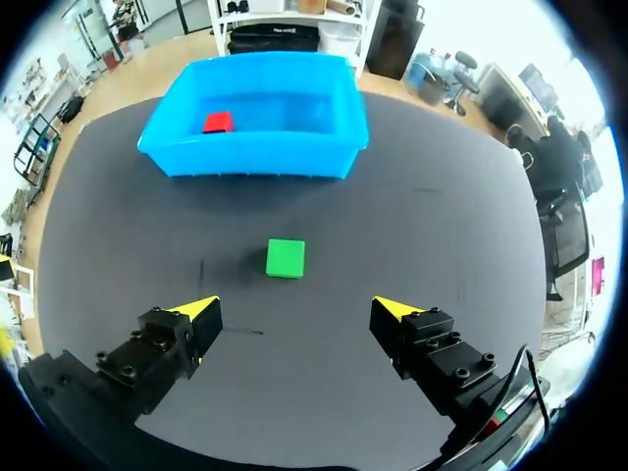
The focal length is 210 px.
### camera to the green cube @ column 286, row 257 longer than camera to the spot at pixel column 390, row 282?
no

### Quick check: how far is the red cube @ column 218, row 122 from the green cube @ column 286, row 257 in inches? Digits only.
6.9

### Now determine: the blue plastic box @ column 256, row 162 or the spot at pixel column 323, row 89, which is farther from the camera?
spot at pixel column 323, row 89

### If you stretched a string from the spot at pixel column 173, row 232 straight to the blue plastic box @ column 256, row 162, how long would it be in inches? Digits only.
4.7

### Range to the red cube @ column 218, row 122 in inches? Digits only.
8.1

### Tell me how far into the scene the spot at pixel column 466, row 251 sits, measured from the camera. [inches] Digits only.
8.3

